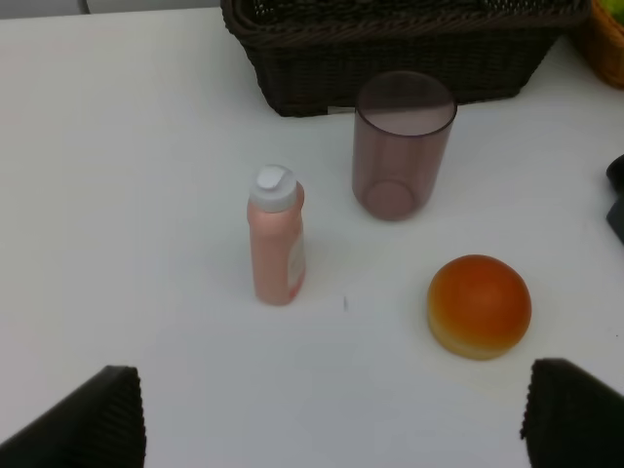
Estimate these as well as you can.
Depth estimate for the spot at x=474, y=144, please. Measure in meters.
0.52 meters.
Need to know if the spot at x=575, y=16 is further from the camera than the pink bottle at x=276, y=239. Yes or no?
Yes.
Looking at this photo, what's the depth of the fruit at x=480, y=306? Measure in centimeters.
37 centimeters.
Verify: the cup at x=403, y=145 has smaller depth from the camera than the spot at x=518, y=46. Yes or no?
Yes.
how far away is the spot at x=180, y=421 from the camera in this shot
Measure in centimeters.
37 centimeters.
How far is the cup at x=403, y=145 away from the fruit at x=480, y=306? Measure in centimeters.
11 centimeters.
